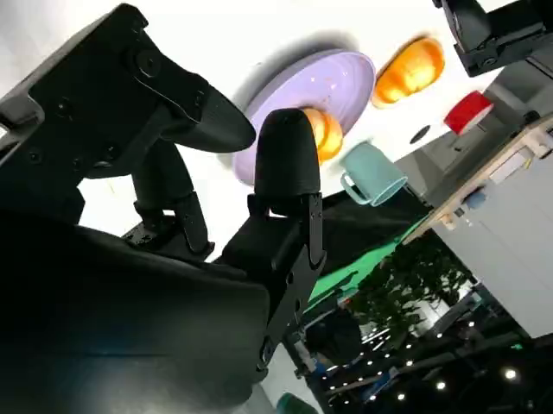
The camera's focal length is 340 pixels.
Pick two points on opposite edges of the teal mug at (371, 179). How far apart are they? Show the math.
True size ≈ 11.5 cm
Edge pixels: (346, 154), (390, 198)
Size in the image = √((390 − 346)² + (198 − 154)²) = 62 px
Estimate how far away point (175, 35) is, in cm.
23.0
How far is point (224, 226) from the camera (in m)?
0.545
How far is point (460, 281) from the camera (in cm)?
398.2
